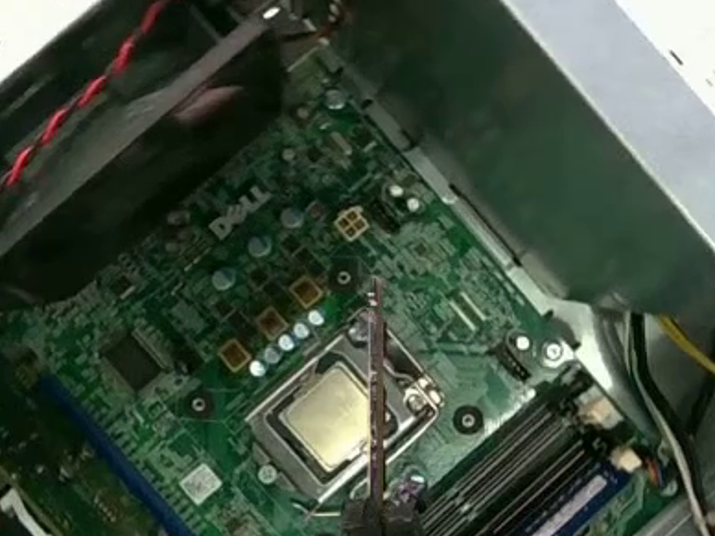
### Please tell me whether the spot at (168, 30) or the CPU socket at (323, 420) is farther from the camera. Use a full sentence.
For the spot at (168, 30) versus the CPU socket at (323, 420), the deeper object is the CPU socket at (323, 420).

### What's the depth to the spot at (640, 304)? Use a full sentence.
The estimated depth of the spot at (640, 304) from the camera is 21.6 cm.

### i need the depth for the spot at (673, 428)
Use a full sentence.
The z-distance from the camera to the spot at (673, 428) is 29.6 cm.

